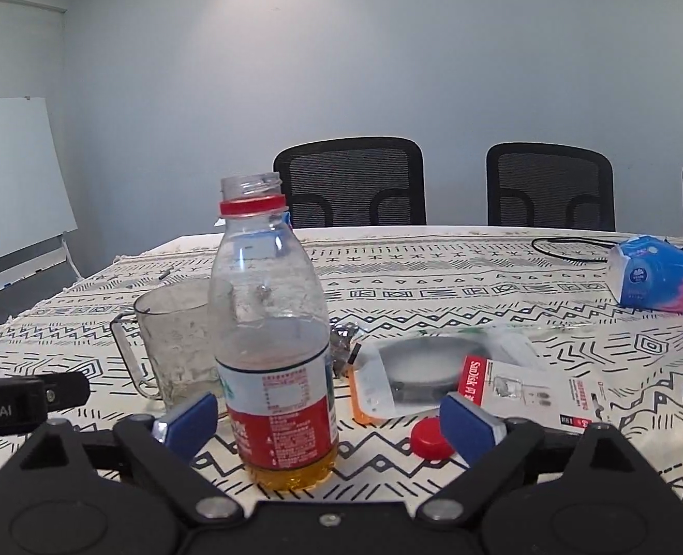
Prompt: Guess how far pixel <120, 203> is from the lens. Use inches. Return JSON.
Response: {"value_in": 80.4}

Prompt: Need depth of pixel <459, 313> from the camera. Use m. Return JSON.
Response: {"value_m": 0.461}

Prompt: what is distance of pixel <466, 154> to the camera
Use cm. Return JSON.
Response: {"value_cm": 173.7}

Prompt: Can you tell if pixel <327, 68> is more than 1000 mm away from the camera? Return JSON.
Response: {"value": true}

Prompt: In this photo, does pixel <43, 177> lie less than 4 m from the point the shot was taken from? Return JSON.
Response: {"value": true}

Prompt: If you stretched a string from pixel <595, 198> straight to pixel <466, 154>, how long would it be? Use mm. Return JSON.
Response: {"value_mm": 787}

